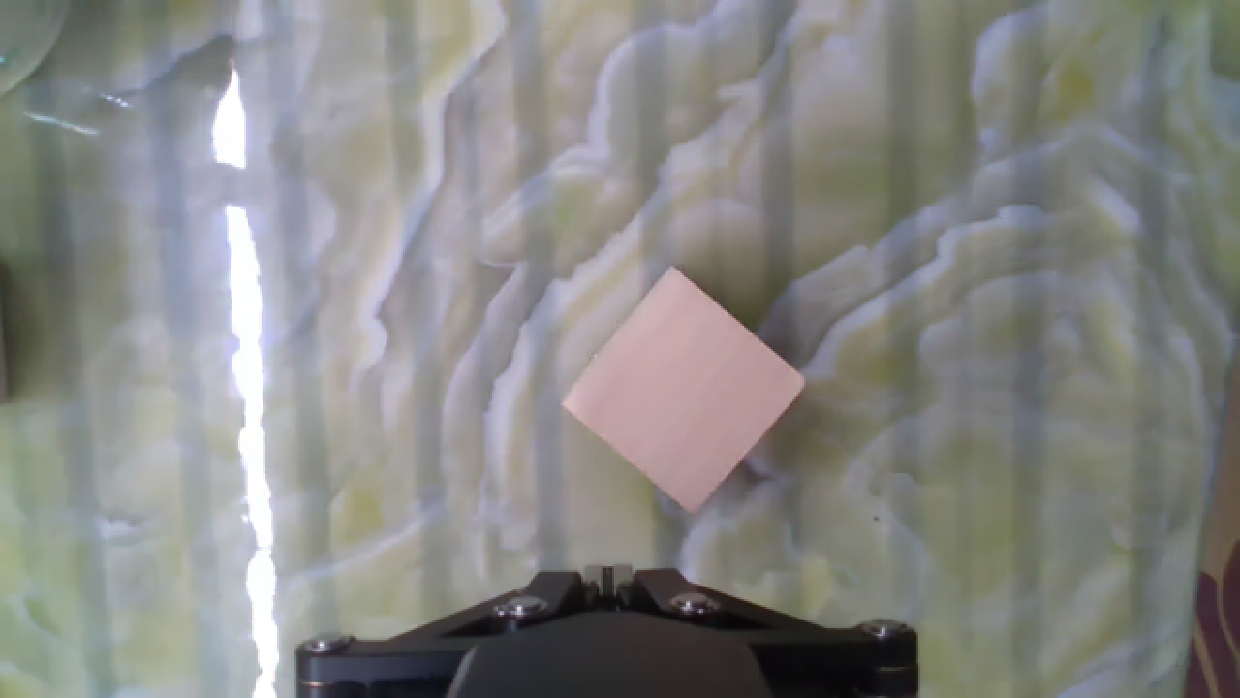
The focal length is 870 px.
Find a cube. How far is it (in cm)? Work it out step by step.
Pixel: (682, 388)
Endpoints: (626, 458), (738, 325)
Size in the image = √((738 - 626)² + (458 - 325)²) = 174 px
Real size ≈ 4.9 cm
Distance from the camera = focal length · real size / size in the image = 870 · 4.9 / 174 = 24.5 cm
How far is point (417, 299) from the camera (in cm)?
29.0
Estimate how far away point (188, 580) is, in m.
0.301
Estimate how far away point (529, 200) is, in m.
0.286
